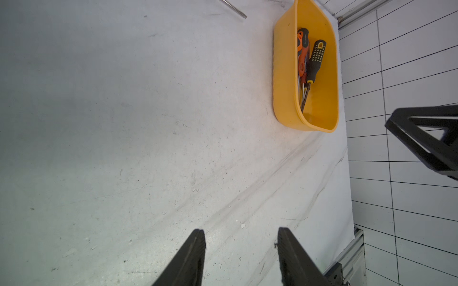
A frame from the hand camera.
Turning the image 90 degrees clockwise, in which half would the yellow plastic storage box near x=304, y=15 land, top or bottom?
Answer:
Bottom
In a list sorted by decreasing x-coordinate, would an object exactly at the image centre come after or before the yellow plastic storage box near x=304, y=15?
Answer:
After
